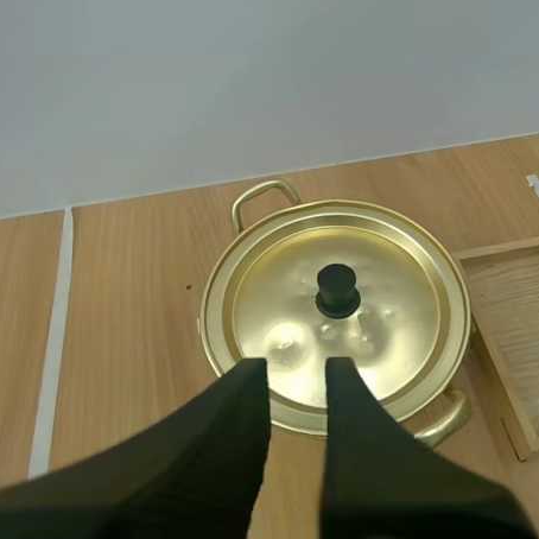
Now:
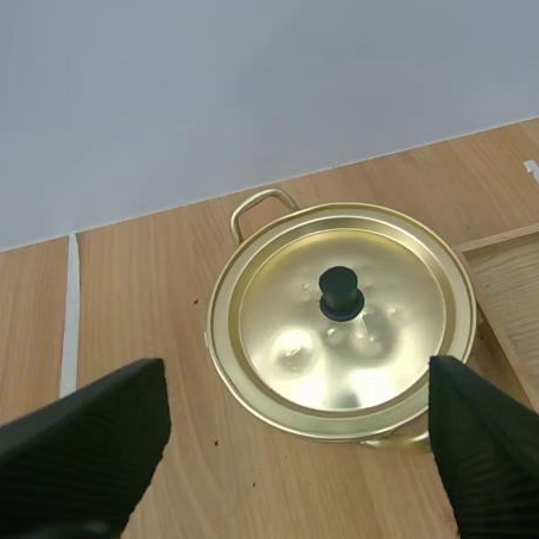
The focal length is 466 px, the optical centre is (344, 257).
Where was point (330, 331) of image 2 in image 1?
[324, 328]
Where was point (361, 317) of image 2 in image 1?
[356, 316]
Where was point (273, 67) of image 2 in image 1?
[287, 58]
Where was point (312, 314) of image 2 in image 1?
[307, 309]
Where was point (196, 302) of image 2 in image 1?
[189, 287]
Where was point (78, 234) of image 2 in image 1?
[74, 209]
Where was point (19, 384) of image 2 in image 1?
[3, 355]
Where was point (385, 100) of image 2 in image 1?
[395, 101]
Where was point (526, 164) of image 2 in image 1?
[528, 178]
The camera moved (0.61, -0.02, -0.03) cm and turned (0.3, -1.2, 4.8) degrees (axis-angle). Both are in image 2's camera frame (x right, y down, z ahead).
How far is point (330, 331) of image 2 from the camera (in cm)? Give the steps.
Match in image 1: (324, 328)
Lens distortion: small
Without the rotation = (324, 328) rotated by (-0.3, 1.2, -4.8) degrees = (340, 331)
Disparity in x = 340 − 330 = 10 px
Pixels from centre = 340 − 344 = -4 px
Depth = (focal length × move right − pixels from centre × move ahead) ÷ disparity = (466 × 0.61 − (-4) × (-0.03)) ÷ 10 = (284.26 − 0.12) ÷ 10 = 284.14 ÷ 10 = 28.4 cm
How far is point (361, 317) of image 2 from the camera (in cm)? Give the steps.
Match in image 1: (356, 316)
Lens distortion: small
Without the rotation = (356, 316) rotated by (-0.3, 1.2, -4.8) degrees = (371, 317)
Disparity in x = 371 − 361 = 10 px
Pixels from centre = 371 − 344 = 27 px
Depth = (focal length × move right − pixels from centre × move ahead) ÷ disparity = (466 × 0.61 − 27 × (-0.03)) ÷ 10 = (284.26 − (-0.81)) ÷ 10 = 285.07 ÷ 10 = 28.5 cm
